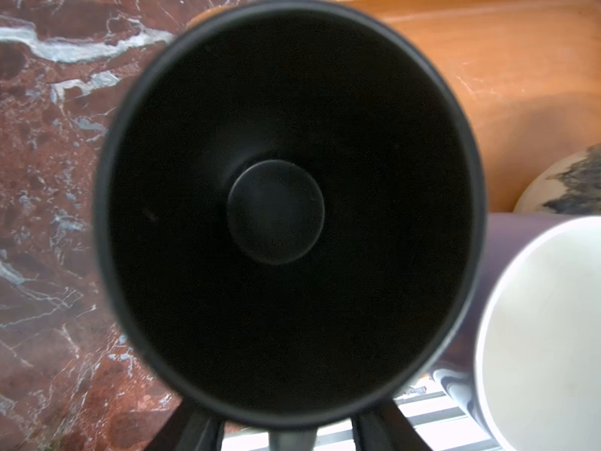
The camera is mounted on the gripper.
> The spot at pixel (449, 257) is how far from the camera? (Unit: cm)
6.9 cm
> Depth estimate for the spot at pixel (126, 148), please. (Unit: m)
0.054 m
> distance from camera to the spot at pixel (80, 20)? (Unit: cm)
13.3 cm
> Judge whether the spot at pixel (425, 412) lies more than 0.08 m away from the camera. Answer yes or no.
yes
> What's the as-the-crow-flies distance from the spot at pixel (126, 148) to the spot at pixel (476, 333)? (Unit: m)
0.113 m
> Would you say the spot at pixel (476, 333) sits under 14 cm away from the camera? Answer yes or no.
yes
